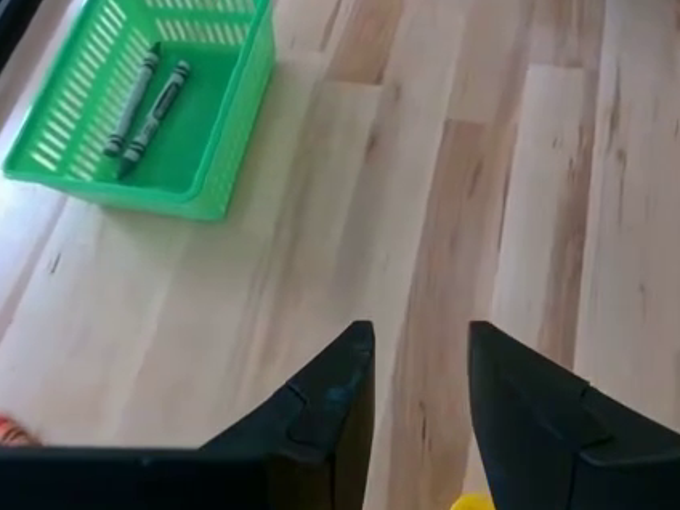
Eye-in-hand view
L/R offset to the blue-grey crayon near x=116, y=140 from the tips? Answer in a sentence. Answer: That's 18 centimeters left.
Teleop check — nudging the hand 40 centimeters forward, would it still be short of the green basket near x=199, y=10? (yes/no) Answer: no
fingertips to the blue-grey crayon near x=116, y=140, forward component along the tool axis only? Tell me briefly. Answer: Still 23 centimeters.
Determine the axial distance between the fingertips and the orange crayon near x=10, y=432. Tell me briefly. Answer: 13 centimeters in the pointing direction.
